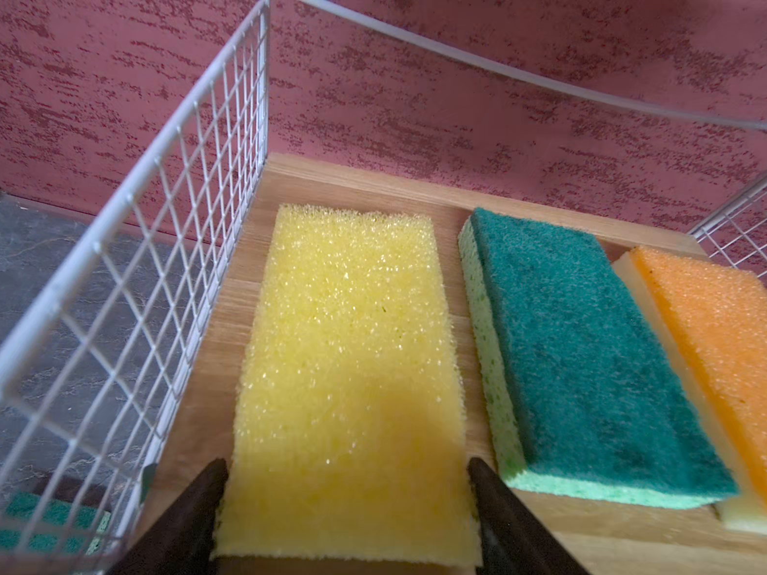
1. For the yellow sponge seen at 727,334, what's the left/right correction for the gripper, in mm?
Probably 170 millimeters to the right.
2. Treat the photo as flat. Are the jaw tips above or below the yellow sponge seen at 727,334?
In the photo, the jaw tips are below the yellow sponge seen at 727,334.
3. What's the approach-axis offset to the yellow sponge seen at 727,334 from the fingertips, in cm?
Something like 5.8 centimeters.
